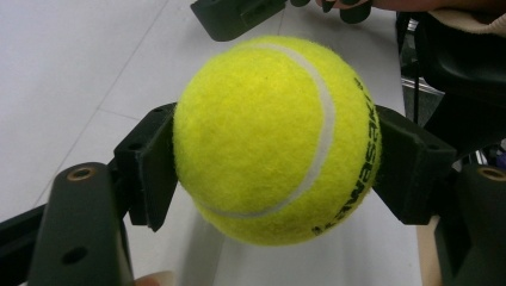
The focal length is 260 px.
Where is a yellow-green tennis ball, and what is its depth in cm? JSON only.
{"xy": [278, 147], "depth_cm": 6.8}
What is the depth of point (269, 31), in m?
0.213
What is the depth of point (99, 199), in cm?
6.0
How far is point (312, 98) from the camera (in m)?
0.068
